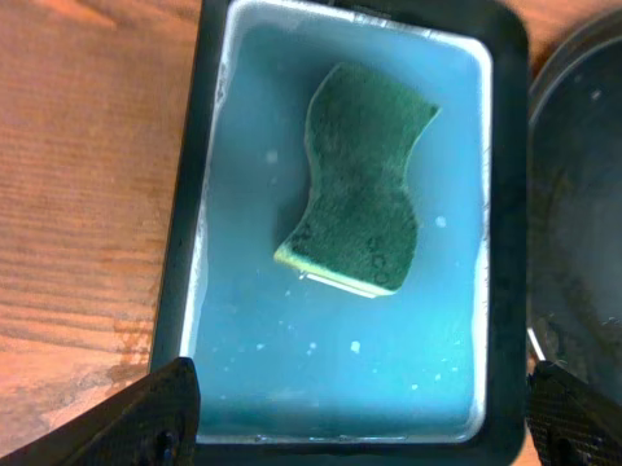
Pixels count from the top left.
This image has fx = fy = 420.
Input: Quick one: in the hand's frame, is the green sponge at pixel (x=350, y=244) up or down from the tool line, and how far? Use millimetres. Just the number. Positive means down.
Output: 29
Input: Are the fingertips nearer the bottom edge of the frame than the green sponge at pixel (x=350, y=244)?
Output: yes
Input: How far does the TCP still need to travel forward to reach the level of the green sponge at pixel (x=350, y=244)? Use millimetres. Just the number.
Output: 123
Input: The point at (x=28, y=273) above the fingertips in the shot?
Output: yes
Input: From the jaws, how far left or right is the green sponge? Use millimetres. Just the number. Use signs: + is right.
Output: -7
